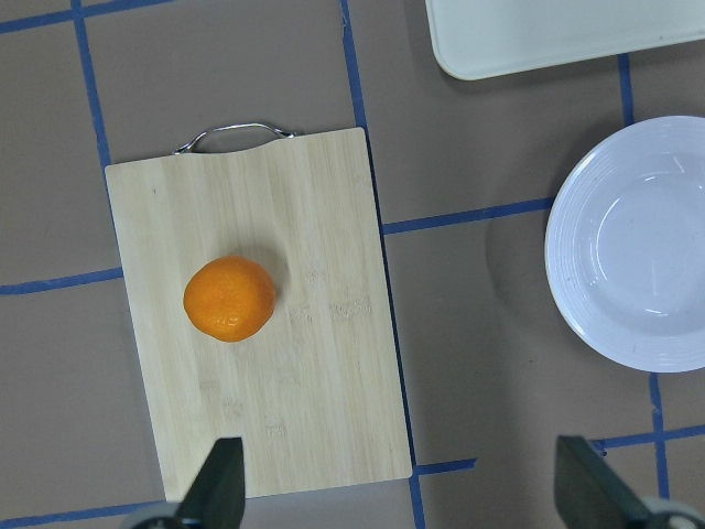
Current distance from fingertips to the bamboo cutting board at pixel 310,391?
Around 0.339 meters, I'd say.
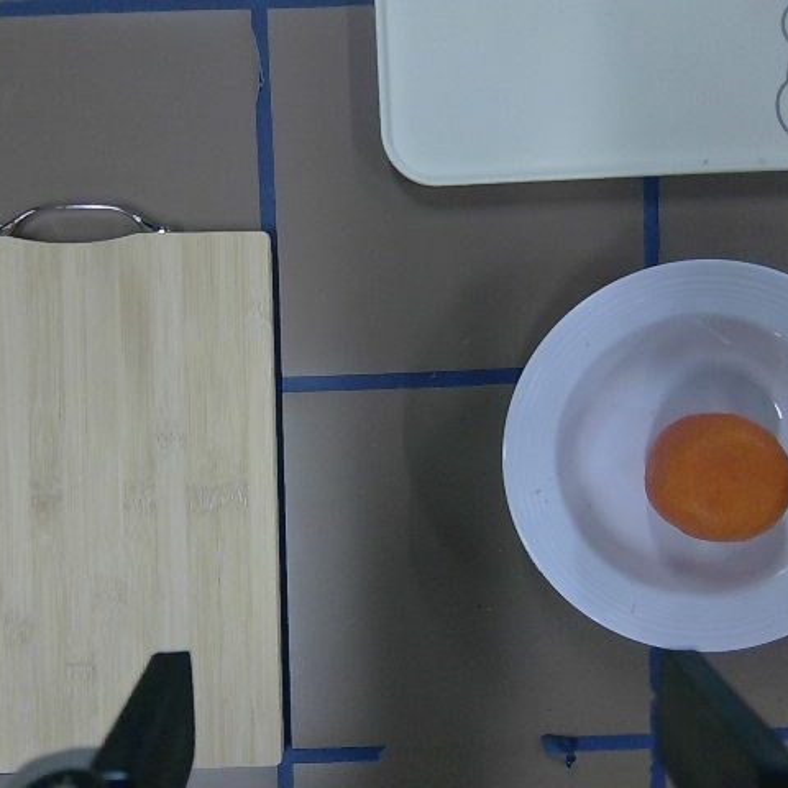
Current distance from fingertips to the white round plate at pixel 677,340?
Around 0.367 meters, I'd say.
